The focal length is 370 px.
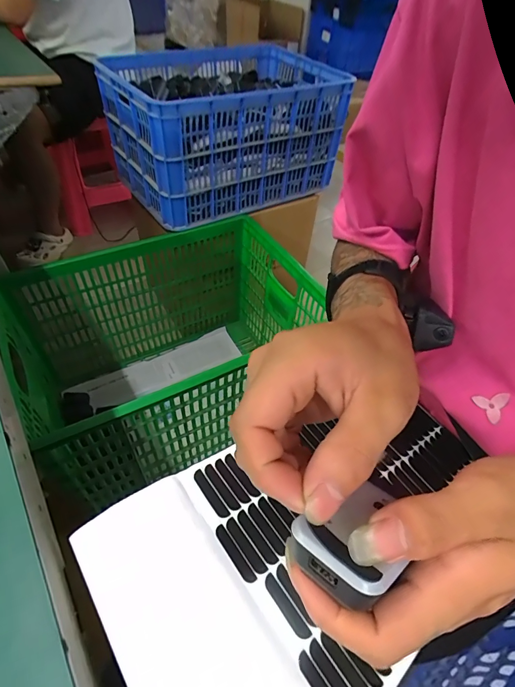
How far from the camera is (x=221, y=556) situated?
225 mm

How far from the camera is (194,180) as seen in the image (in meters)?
0.90

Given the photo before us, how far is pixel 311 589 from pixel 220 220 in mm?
961

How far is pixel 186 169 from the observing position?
867mm

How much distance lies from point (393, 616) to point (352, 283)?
20.6cm

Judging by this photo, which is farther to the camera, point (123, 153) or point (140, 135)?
point (123, 153)

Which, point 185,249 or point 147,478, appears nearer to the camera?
point 147,478

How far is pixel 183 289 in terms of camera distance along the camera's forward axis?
3.588 feet

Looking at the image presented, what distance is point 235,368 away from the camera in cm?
68.8

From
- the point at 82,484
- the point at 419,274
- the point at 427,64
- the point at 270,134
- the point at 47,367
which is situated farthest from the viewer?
the point at 47,367

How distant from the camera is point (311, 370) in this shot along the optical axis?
0.16m

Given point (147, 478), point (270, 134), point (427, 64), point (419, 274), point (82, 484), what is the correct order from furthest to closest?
point (270, 134)
point (147, 478)
point (82, 484)
point (419, 274)
point (427, 64)

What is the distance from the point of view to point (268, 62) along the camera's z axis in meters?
1.13

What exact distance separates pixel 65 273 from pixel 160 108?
419 millimetres

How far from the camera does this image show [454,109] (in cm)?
23.3

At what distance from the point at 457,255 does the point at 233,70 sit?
3.598 ft

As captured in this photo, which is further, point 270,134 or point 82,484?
point 270,134

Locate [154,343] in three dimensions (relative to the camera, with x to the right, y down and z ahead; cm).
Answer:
(-32.7, 0.1, 117.7)

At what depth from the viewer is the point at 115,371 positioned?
3.684 feet

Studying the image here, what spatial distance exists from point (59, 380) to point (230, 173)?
749mm

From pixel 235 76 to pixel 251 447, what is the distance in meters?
1.22

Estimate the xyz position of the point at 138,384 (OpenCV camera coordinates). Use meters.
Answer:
(-0.355, 0.123, 1.109)

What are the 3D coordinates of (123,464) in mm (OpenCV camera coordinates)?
(-278, 252, 773)
